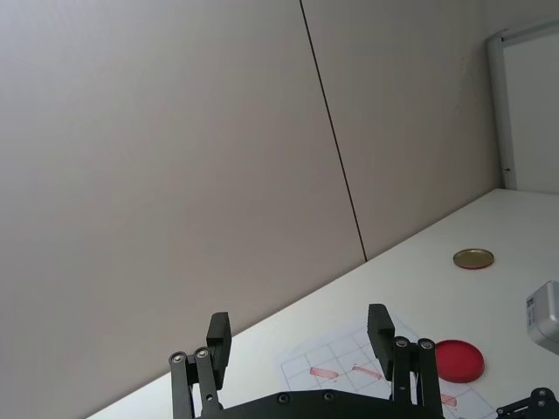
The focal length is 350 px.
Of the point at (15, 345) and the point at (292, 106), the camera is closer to the point at (15, 345).
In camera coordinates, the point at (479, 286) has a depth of forty-nine centimetres.
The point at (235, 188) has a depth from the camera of fifty-nine centimetres.
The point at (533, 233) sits fifty-eight centimetres from the camera.
